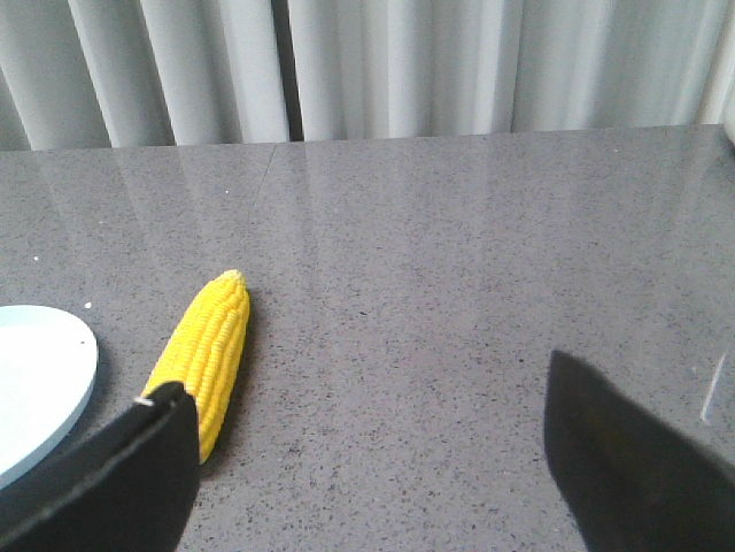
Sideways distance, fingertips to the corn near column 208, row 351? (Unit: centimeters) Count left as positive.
10.4
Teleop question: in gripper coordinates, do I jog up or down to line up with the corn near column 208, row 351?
down
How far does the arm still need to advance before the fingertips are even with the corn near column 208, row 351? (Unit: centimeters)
21.9
